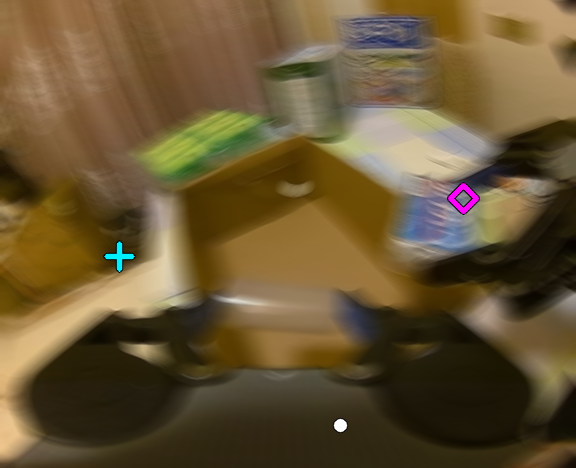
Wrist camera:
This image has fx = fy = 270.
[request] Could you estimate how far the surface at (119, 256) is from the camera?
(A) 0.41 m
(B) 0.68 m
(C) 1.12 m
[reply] (C)
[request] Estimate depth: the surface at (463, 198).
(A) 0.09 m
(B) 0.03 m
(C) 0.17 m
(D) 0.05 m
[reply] (C)
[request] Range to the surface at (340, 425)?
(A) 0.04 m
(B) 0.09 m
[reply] (A)
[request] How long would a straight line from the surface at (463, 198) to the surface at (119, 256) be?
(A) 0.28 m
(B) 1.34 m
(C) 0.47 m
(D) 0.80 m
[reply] (B)
